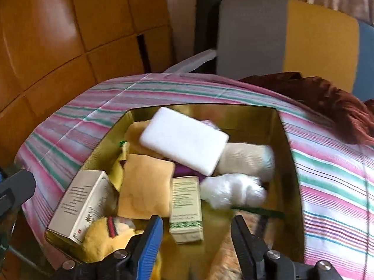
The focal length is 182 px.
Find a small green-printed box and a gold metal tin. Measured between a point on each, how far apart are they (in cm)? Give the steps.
Small green-printed box: at (186, 207), depth ≈ 17.7 cm
Gold metal tin: at (291, 172), depth ≈ 18.3 cm
Offset in the image plane ≈ 12.1 cm
Depth offset = 18.3 - 17.7 = 0.6 cm
Total distance = √(offset in the image plane² + depth offset²) = √(12.1² + 0.6²) = 12.1 cm
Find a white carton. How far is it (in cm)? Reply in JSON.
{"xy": [81, 204], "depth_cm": 17.0}
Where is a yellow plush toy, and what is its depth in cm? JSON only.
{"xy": [106, 236], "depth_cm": 13.9}
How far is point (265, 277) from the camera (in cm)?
6.4
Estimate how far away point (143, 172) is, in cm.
18.7
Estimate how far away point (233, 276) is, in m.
0.129
